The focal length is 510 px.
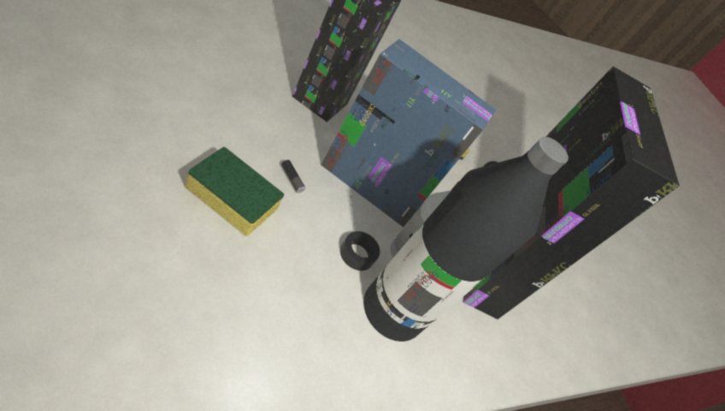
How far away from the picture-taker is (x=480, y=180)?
0.48m

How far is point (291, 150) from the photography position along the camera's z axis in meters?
0.76

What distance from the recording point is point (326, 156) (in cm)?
74.9

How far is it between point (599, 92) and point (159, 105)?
1.894 feet

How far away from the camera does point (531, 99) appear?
3.837 ft

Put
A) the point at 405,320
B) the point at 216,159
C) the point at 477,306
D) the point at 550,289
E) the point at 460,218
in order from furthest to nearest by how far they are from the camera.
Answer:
the point at 550,289
the point at 477,306
the point at 216,159
the point at 405,320
the point at 460,218

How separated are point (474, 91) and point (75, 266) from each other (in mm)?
832

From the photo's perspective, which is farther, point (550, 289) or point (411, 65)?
point (550, 289)

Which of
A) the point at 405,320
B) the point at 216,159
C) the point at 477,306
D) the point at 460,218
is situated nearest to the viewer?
the point at 460,218

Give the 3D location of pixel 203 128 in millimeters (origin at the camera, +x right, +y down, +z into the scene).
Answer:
(-221, -107, 713)

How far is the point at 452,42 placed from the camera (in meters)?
1.18

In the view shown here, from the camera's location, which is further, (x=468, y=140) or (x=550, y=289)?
(x=550, y=289)

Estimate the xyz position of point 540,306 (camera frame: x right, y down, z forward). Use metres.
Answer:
(0.271, 0.153, 0.776)

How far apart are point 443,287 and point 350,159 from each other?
0.875 ft

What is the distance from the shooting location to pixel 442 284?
0.54 meters

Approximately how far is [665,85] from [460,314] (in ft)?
4.33

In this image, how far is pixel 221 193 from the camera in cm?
61.8

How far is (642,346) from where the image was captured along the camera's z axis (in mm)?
816

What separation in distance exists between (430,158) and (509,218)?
0.728 feet

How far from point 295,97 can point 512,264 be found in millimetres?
431

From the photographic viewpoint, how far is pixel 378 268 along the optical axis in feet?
2.27

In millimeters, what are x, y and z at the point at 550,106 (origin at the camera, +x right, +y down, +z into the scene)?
(436, -229, 1188)

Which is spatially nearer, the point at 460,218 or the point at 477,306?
the point at 460,218
